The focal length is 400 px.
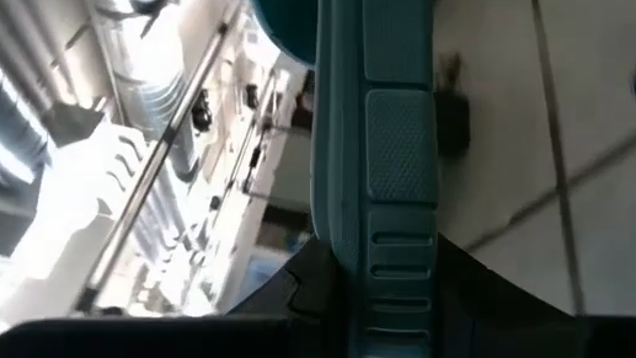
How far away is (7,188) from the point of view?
2.133 m

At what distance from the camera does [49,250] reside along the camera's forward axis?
2.301 meters

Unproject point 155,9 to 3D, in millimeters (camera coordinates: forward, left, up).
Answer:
(3076, 1237, 1299)

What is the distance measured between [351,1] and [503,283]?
0.060 m

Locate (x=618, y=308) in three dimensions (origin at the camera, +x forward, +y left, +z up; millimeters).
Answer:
(1576, -1246, -537)

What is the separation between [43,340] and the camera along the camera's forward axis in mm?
36

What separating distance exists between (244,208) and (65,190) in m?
2.285

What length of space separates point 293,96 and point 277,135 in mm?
529

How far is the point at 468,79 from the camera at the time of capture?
12.777 feet

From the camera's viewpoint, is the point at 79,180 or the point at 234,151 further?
the point at 234,151

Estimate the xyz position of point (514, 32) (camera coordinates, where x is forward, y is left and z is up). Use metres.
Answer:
(3.162, -1.631, 1.213)

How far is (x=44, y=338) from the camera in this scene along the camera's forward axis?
3.6 centimetres

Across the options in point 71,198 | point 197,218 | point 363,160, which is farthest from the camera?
point 197,218

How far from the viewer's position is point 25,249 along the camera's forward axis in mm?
2088

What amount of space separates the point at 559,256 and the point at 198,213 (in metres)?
3.551

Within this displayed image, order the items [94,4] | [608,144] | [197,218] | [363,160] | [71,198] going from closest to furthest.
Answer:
[363,160] < [608,144] < [71,198] < [94,4] < [197,218]

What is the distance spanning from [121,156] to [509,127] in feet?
9.886

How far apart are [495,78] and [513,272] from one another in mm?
1747

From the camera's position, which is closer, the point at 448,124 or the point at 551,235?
the point at 551,235

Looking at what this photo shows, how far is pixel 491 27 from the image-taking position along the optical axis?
3.632 m

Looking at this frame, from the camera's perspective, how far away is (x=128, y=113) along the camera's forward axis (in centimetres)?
368.1

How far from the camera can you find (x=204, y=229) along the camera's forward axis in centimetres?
444.3

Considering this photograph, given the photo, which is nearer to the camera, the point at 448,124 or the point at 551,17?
the point at 551,17
